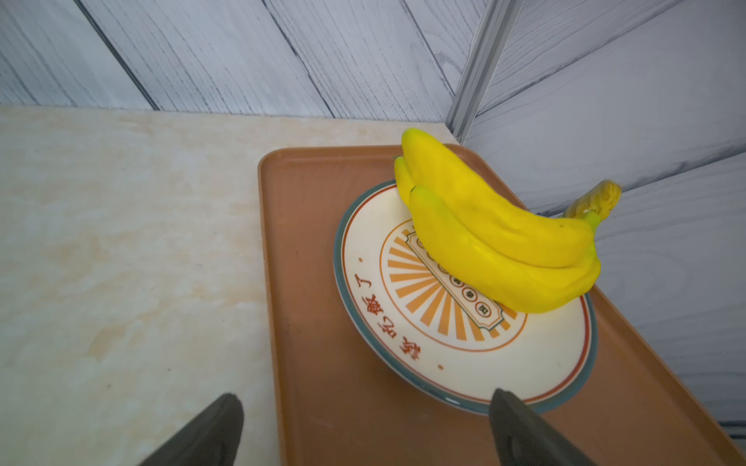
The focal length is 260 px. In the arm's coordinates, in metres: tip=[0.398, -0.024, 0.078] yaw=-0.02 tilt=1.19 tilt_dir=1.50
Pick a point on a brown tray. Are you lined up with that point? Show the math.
Brown tray: at (324, 404)
Going straight down, the gripper lands at: (353, 423)
Gap right in the picture ~ -0.017 m
Gap up in the picture ~ 0.008 m
Picture right, in the arm's axes = (cos(yaw), sin(yaw)) = (cos(-0.02), sin(-0.02)) = (1.000, -0.020)
Picture up, in the arm's axes = (-sin(yaw), cos(yaw)) = (0.020, 1.000)
Move = gap right * picture right + gap up * picture up = -0.017 * (1.000, -0.020) + 0.008 * (0.020, 1.000) = (-0.017, 0.008) m
Target = tip + move = (0.398, -0.024) + (-0.017, 0.008) = (0.381, -0.016) m
Length of the move = sqrt((-0.017)**2 + 0.008**2) = 0.019 m
Lined up (within 0.02 m)? 0.019 < 0.02, so yes
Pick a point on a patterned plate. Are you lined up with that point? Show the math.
Patterned plate: at (403, 346)
Going straight down, the gripper lands at: (353, 423)
Gap right in the picture ~ 0.025 m
Gap up in the picture ~ 0.034 m
Picture right, in the arm's axes = (cos(yaw), sin(yaw)) = (cos(-0.02), sin(-0.02)) = (1.000, -0.020)
Picture up, in the arm's axes = (-sin(yaw), cos(yaw)) = (0.020, 1.000)
Move = gap right * picture right + gap up * picture up = 0.025 * (1.000, -0.020) + 0.034 * (0.020, 1.000) = (0.026, 0.034) m
Target = tip + move = (0.398, -0.024) + (0.026, 0.034) = (0.424, 0.010) m
Length of the move = sqrt(0.026**2 + 0.034**2) = 0.043 m
Lined up (within 0.02 m)? 0.043 >= 0.02, so no
